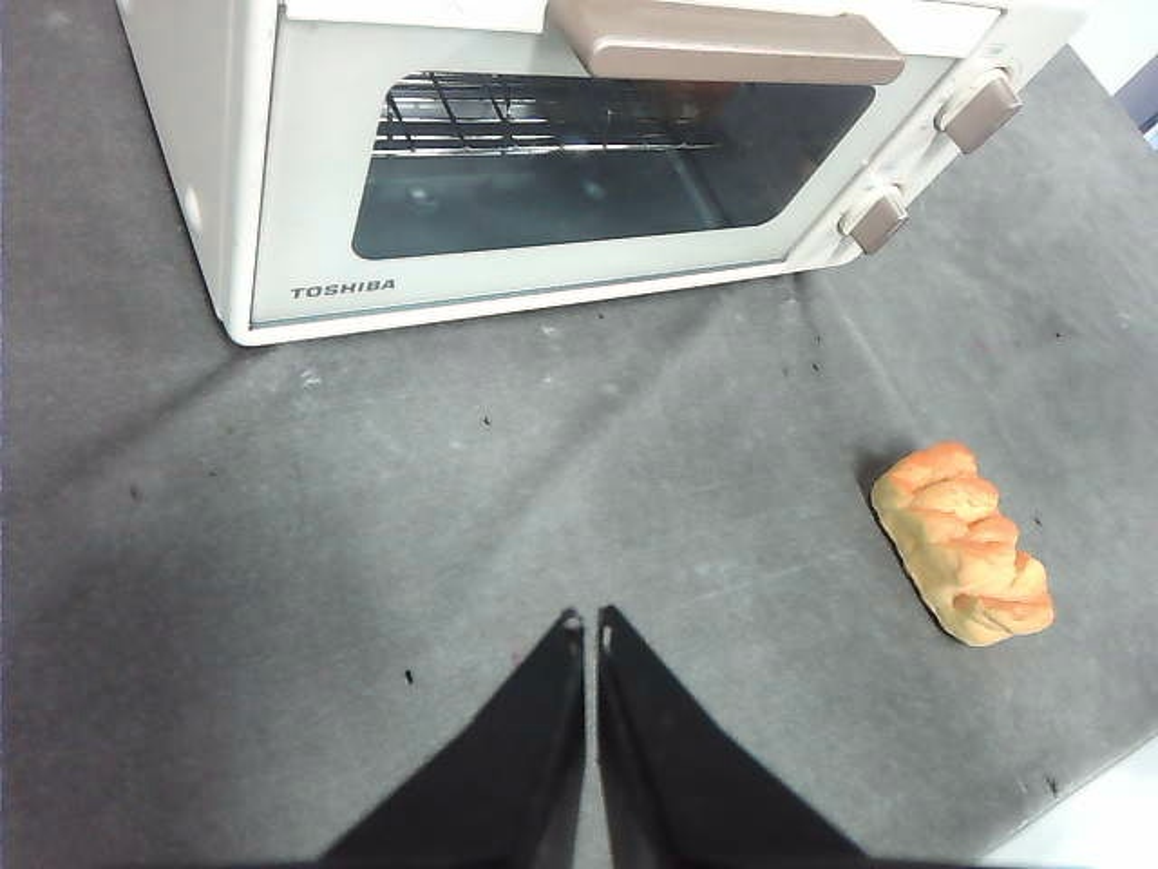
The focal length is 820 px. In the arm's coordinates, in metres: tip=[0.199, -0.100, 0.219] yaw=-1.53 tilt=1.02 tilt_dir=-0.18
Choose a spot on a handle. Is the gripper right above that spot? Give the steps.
Handle: at (621, 37)
Where the gripper would land: (395, 834)
Error right in the image ≈ 0.007 m
Error up in the image ≈ 0.170 m
Image right, in the arm's axes = (cos(yaw), sin(yaw)) = (cos(-1.53), sin(-1.53)) = (0.041, -0.999)
Image up, in the arm's axes = (-sin(yaw), cos(yaw)) = (0.999, 0.041)
Move = error right × image right + error up × image up = 0.007 × (0.041, -0.999) + 0.170 × (0.999, 0.041) = (0.170, 0.000) m
Goal = tip + move = (0.199, -0.100) + (0.170, 0.000) = (0.369, -0.100) m
Distance to move = √(0.170² + 0.000²) = 0.170 m
Lined up (within 0.02 m)? 0.170 ≥ 0.02, so no
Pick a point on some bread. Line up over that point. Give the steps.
Bread: at (983, 587)
Where the gripper would land: (395, 834)
Error right in the image ≈ 0.269 m
Error up in the image ≈ 0.123 m
Image right, in the arm's axes = (cos(yaw), sin(yaw)) = (cos(-1.53), sin(-1.53)) = (0.041, -0.999)
Image up, in the arm's axes = (-sin(yaw), cos(yaw)) = (0.999, 0.041)
Move = error right × image right + error up × image up = 0.269 × (0.041, -0.999) + 0.123 × (0.999, 0.041) = (0.134, -0.264) m
Goal = tip + move = (0.199, -0.100) + (0.134, -0.264) = (0.333, -0.364) m
Distance to move = √(0.134² + (-0.264)²) = 0.296 m
Lined up to begin with (within 0.02 m)? 0.296 ≥ 0.02, so no
